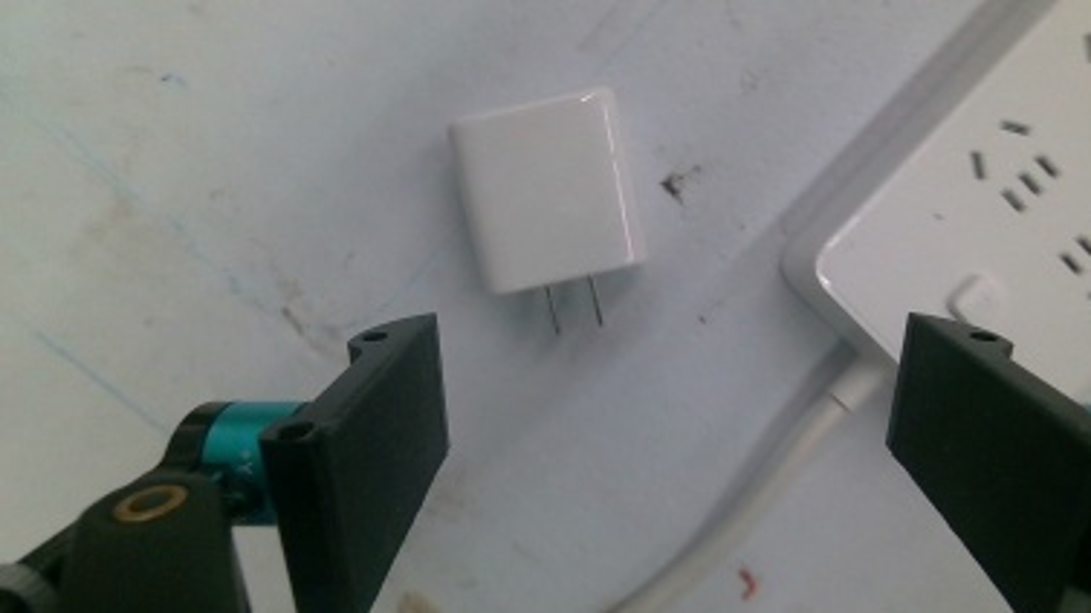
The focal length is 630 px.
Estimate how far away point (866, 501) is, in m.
0.212
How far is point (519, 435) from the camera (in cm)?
20.4
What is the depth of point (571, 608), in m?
0.213
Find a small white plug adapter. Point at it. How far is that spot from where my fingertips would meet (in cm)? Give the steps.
Where the fingertips would meet: at (667, 388), depth ≈ 11.4 cm
Small white plug adapter: at (545, 186), depth ≈ 16.5 cm
Forward = object depth − fingertip depth = 16.5 − 11.4 = 5.1 cm
Right of the fingertips ≈ -2.8 cm
Down from the fingertips ≈ -5.0 cm
Distance = √(forward² + right² + down²) = √(5.1² + (-2.8)² + (-5.0)²) = 7.7 cm
